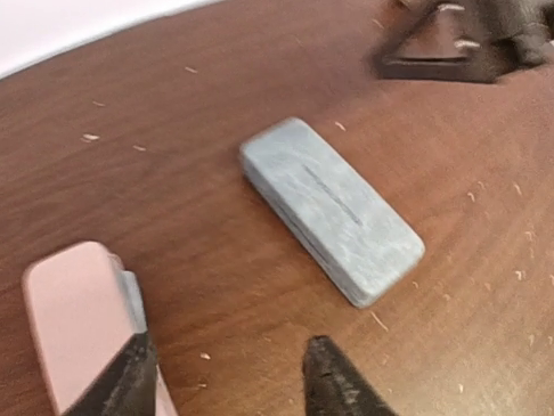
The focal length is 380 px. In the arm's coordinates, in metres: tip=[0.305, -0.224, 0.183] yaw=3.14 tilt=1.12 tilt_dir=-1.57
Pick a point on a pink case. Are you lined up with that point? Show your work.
Pink case: pixel (81, 320)
Going straight down, the gripper lands at: (230, 397)
Error right in the picture ≈ -0.099 m
Error up in the picture ≈ 0.042 m
Picture right, in the arm's axes = (cos(yaw), sin(yaw)) = (cos(3.14), sin(3.14)) = (-1.000, 0.002)
Picture up, in the arm's axes = (-sin(yaw), cos(yaw)) = (-0.002, -1.000)
Move = error right × picture right + error up × picture up = -0.099 × (-1.000, 0.002) + 0.042 × (-0.002, -1.000) = (0.099, -0.042) m
Target = tip + move = (0.305, -0.224) + (0.099, -0.042) = (0.404, -0.266) m
Length of the move = √(0.099² + (-0.042)²) = 0.108 m
Lined up (within 0.02 m)? 0.108 ≥ 0.02, so no
